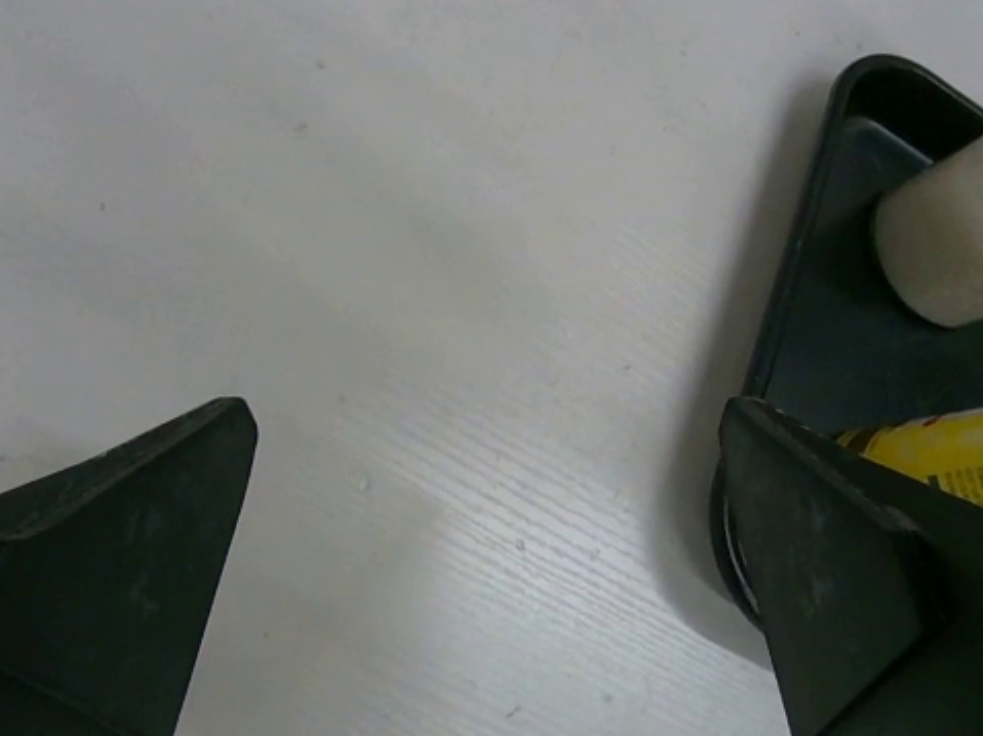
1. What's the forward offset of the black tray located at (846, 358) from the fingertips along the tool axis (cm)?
10.0cm.
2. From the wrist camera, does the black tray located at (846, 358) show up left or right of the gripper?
Right.
